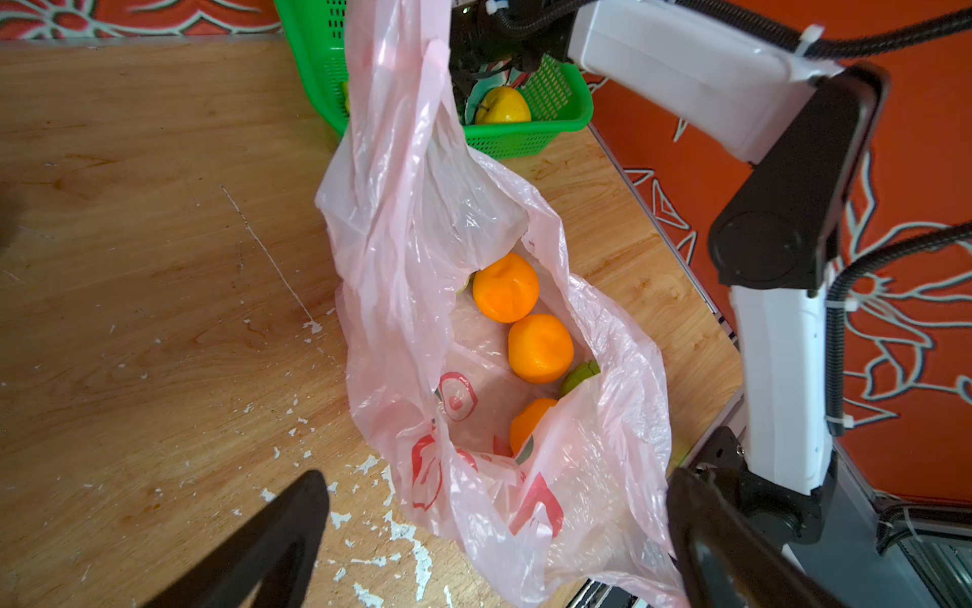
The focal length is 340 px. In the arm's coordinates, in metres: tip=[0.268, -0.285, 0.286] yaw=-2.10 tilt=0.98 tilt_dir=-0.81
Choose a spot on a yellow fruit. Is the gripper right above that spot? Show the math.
Yellow fruit: pixel (504, 106)
Where the gripper would land: (405, 481)
Gap right in the picture: about 0.089 m
Gap up in the picture: about 0.401 m
Picture right, in the arm's axes = (cos(yaw), sin(yaw)) = (cos(-2.10), sin(-2.10)) = (-0.505, -0.863)
Picture up, in the arm's axes = (-sin(yaw), cos(yaw)) = (0.863, -0.505)
Move = gap right * picture right + gap up * picture up = 0.089 * (-0.505, -0.863) + 0.401 * (0.863, -0.505) = (0.301, -0.279) m
New position = tip + move = (0.268, -0.285) + (0.301, -0.279) = (0.569, -0.564) m
Distance to move = sqrt(0.301^2 + (-0.279)^2) = 0.410 m
Lined up (within 0.02 m)? 0.410 >= 0.02, so no
